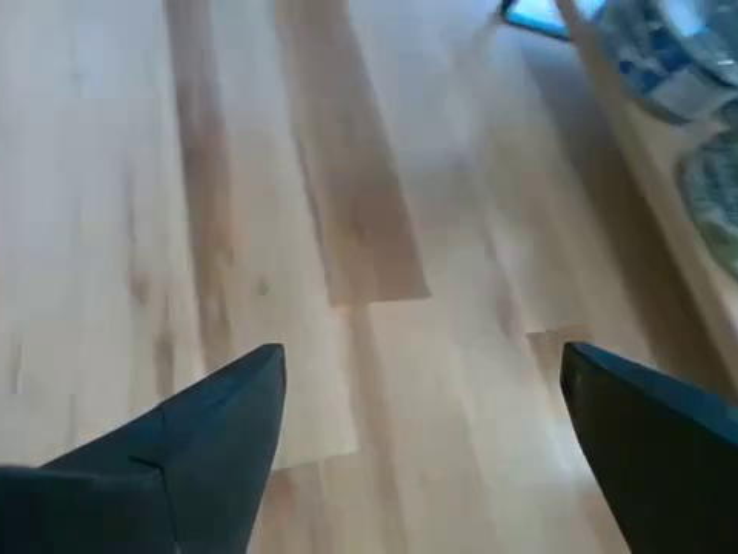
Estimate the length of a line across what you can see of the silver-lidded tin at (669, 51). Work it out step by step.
True size ≈ 4.7 cm
Edges: (623, 77), (709, 29)
Apparent size = sqrt((709 - 623)^2 + (77 - 29)^2) = 98 px
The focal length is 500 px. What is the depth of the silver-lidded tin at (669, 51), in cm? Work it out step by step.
Depth = focal length * true size / apparent size = 500 * 4.7 / 98 = 24.0 cm
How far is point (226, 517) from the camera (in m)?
0.077
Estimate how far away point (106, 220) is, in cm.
15.0
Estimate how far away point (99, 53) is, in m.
0.173
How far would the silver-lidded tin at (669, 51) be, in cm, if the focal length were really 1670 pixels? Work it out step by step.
Depth = focal length * true size / apparent size = 1670 * 4.7 / 98 = 80.1 cm
